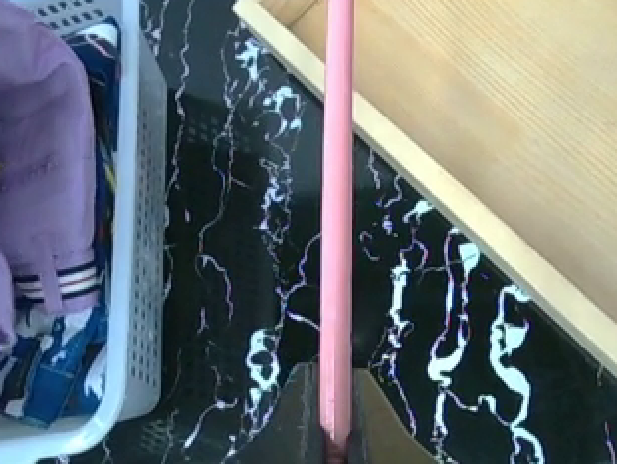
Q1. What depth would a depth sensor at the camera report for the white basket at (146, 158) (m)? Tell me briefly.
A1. The camera is 0.543m from the white basket at (146, 158).

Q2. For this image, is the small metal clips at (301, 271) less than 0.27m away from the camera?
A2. I don't see any small metal clips in this image.

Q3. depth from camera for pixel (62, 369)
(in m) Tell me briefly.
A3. Pixel (62, 369) sits about 0.527m away.

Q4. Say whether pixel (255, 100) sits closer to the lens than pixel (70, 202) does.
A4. No

